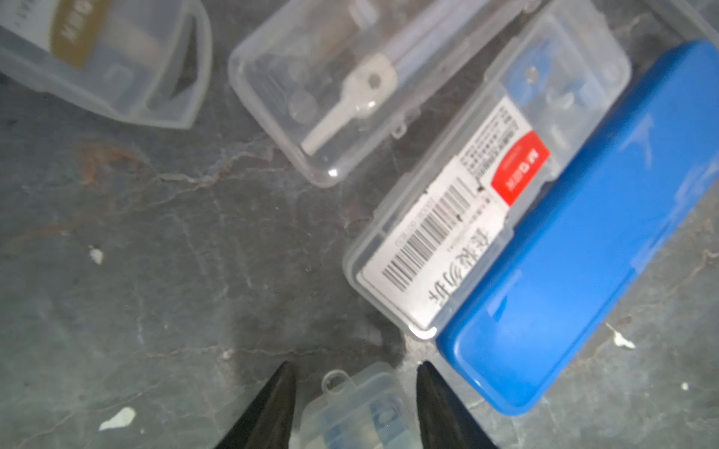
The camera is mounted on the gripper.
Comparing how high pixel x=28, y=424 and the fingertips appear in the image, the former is lower.
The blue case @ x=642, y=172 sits 131 mm from the gripper's fingertips.
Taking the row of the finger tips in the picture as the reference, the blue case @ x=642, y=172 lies above it.
